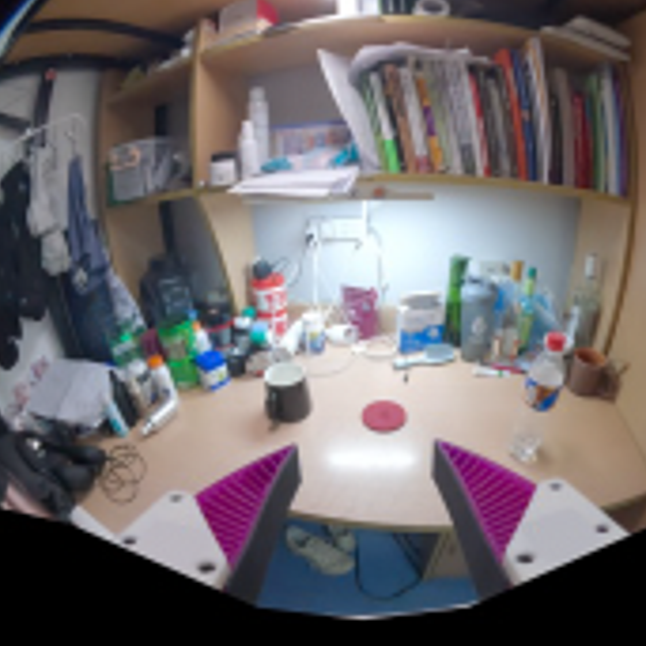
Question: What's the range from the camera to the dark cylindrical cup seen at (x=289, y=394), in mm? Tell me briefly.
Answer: Approximately 660 mm.

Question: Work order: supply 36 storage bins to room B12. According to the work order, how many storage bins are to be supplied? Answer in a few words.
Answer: 36 storage bins

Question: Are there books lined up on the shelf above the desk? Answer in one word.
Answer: Yes

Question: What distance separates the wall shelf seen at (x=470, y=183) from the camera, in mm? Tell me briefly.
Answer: Looks like 567 mm.

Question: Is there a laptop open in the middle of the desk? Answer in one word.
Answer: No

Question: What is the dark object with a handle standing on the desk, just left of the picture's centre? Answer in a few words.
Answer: A dark mug

